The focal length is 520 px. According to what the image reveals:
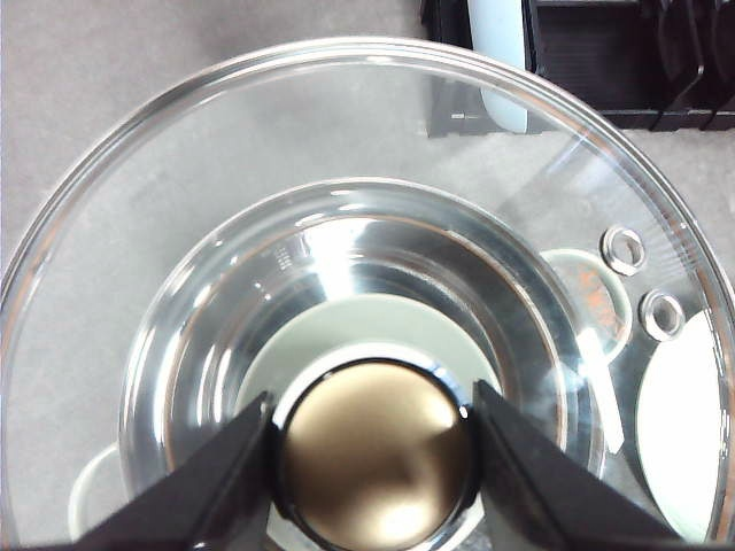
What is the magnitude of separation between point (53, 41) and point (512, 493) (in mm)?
523

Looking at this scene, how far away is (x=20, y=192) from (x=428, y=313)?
0.414 m

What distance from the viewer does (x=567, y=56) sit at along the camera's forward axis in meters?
0.460

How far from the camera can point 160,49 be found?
44.9 cm

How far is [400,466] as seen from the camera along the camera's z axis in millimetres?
107

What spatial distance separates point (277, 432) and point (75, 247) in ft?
0.355

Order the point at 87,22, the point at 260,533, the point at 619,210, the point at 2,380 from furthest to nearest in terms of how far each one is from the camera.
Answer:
1. the point at 87,22
2. the point at 619,210
3. the point at 2,380
4. the point at 260,533

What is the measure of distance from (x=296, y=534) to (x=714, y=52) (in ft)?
1.629

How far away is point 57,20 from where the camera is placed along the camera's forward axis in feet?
1.477

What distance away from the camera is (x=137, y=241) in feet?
0.606

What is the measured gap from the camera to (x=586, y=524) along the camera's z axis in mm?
74

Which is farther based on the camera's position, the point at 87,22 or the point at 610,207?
the point at 87,22

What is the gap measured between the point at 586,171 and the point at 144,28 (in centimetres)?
42.4

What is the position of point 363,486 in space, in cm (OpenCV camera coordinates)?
(-0.4, 4.3, 10.7)

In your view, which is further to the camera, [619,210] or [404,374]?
[619,210]

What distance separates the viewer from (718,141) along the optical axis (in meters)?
0.458

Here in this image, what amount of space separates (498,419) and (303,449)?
0.040 metres

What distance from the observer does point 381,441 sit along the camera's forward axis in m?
0.108

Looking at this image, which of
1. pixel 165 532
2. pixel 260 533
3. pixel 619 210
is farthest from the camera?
pixel 619 210

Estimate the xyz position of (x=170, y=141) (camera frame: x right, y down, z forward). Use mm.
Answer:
(-69, -44, 171)

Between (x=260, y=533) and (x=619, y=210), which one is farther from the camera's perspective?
(x=619, y=210)

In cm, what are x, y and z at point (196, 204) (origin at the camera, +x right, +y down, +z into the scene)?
(-6.7, -2.5, 18.8)

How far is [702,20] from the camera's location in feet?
1.457
